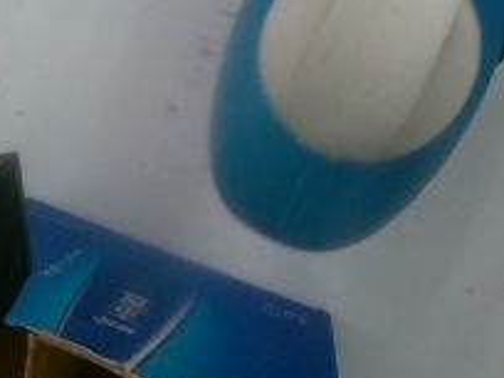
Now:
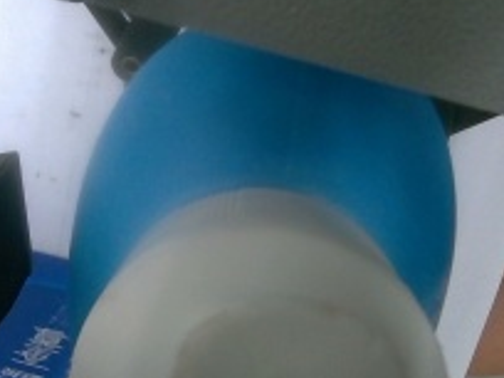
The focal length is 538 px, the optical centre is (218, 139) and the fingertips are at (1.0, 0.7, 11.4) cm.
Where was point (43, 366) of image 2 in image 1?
[134, 322]
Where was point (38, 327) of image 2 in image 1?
[125, 290]
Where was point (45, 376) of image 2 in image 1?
[137, 330]
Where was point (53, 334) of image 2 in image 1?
[138, 299]
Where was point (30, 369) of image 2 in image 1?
[123, 322]
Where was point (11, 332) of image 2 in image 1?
[101, 290]
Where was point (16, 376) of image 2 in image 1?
[112, 325]
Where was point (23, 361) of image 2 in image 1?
[116, 315]
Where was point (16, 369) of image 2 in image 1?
[111, 319]
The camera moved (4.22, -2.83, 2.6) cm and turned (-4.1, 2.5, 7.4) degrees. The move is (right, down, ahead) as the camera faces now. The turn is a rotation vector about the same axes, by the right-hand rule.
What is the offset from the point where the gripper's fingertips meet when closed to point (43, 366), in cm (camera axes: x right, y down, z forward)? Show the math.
Same point in image 1: (134, 322)
Lens distortion: small
Corrected for the turn = (134, 322) rotated by (4.1, -2.5, -7.4) degrees = (133, 292)
Parallax in x = 133 - 43 = 90 px
Pixels from centre = 133 - 218 = -85 px
Depth = (focal length × move right - pixels from centre × move ahead) / parallax = (538 × 4.22 - (-85) × 2.6) / 90 = (2270.36 - (-221)) / 90 = 2491.36 / 90 = 27.7 cm
Right of the camera = (x - centre x) × depth / focal length = (43 - 218) × 27.7 / 538 = -9.0 cm
Down from the camera = (y - centre y) × depth / focal length = (366 - 139) × 27.7 / 538 = 11.7 cm
Offset = (right, down, depth) - fingertips = (-9.0, 11.7, 27.7) - (1.0, 0.7, 11.4) = (-10.0, 11.0, 16.3) cm
Between the fingers? no
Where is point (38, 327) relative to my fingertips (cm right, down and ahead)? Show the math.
Same point in image 1: (125, 290)
Lens distortion: small
Corrected for the turn = (125, 290) rotated by (4.1, -2.5, -7.4) degrees = (120, 262)
Parallax in x = 120 - 38 = 82 px
Pixels from centre = 120 - 218 = -98 px
Depth = (focal length × move right - pixels from centre × move ahead) / parallax = (538 × 4.22 - (-98) × 2.6) / 82 = (2270.36 - (-254.8)) / 82 = 2525.16 / 82 = 30.8 cm
Right of the camera = (x - centre x) × depth / focal length = (38 - 218) × 30.8 / 538 = -10.3 cm
Down from the camera = (y - centre y) × depth / focal length = (327 - 139) × 30.8 / 538 = 10.8 cm
Offset = (right, down, depth) - fingertips = (-10.3, 10.8, 30.8) - (1.0, 0.7, 11.4) = (-11.3, 10.1, 19.4) cm
Between the fingers? no
